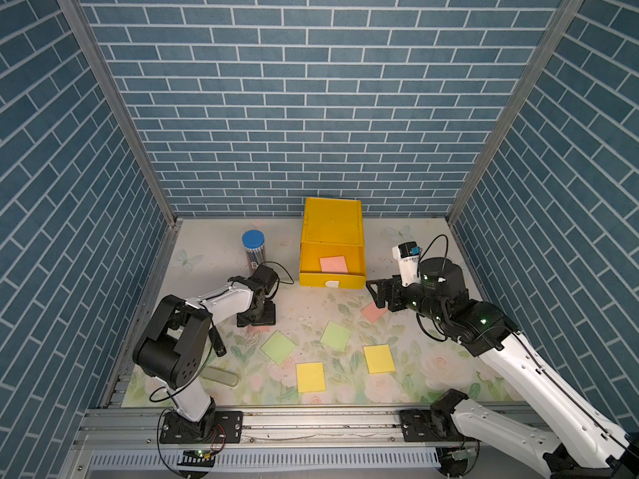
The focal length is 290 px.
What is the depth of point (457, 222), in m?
1.248
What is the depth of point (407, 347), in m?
0.892
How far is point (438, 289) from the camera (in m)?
0.526
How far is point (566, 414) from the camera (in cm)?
40.9
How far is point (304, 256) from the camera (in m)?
0.912
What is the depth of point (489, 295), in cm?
105.3
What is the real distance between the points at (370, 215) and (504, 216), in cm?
47.4
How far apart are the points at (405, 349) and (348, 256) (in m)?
0.330
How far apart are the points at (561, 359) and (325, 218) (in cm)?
71.9
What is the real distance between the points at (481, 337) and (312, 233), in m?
0.527
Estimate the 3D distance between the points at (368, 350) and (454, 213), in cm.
72.1
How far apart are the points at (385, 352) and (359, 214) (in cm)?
43.0
